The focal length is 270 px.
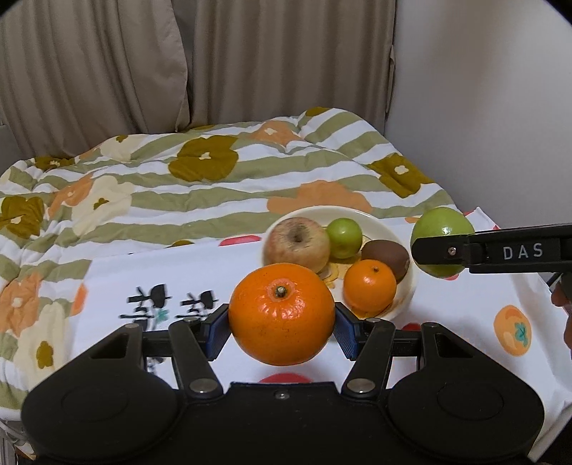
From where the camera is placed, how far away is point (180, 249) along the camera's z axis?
37.5 cm

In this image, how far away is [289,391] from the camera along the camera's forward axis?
0.061 meters

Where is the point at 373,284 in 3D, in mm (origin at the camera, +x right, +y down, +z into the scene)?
(97, 39, 272)

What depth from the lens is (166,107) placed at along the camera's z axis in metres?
0.969

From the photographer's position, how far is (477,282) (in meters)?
0.330

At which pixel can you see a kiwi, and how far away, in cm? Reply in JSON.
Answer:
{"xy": [387, 258], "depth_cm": 30.6}

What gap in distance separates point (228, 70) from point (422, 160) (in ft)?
3.324

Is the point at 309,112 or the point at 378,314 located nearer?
the point at 378,314

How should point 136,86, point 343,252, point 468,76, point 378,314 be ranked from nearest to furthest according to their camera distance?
point 378,314, point 343,252, point 468,76, point 136,86

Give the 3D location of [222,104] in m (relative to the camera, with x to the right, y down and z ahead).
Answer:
(-0.289, -0.699, 1.137)

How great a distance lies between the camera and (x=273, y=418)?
0.167 ft

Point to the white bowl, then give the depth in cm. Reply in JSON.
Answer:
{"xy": [404, 286], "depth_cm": 30.3}

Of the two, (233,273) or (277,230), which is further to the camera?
(233,273)

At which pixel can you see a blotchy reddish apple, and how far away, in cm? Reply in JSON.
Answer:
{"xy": [296, 243], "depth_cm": 29.5}

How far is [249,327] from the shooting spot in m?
0.122

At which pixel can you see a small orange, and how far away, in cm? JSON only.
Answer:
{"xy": [370, 284], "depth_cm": 27.2}

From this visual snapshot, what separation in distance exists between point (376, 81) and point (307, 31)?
0.449 metres

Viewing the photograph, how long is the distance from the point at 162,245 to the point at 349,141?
31.44 inches

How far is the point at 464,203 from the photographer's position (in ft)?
2.960

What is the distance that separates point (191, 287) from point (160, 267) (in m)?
0.064

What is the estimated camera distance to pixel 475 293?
0.317 meters

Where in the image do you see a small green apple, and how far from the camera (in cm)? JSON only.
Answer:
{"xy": [345, 237], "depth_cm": 32.5}

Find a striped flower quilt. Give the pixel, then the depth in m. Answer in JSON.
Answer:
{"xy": [214, 186], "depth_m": 0.800}
